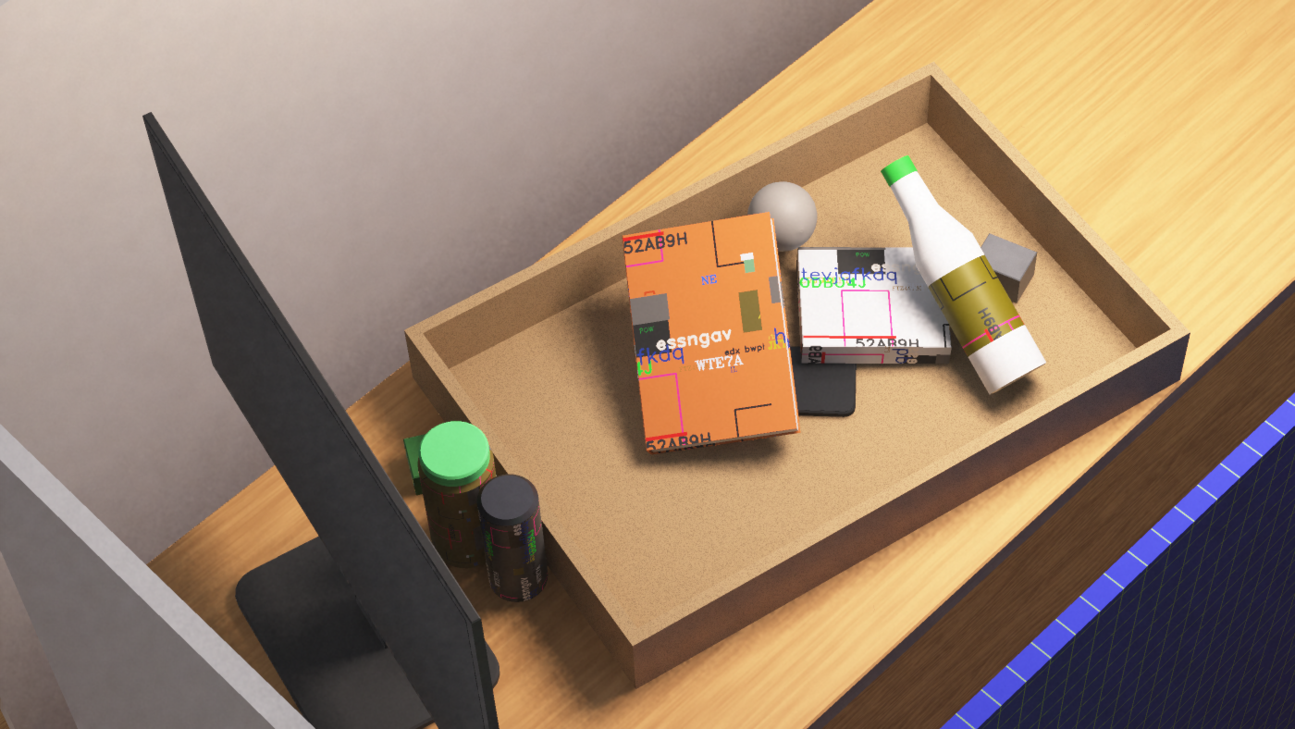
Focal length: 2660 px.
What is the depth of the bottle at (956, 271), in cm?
246.8
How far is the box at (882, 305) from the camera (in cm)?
250.7
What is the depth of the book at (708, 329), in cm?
249.1
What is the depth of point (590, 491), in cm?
243.4
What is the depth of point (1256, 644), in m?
2.540
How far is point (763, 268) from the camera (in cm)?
244.3
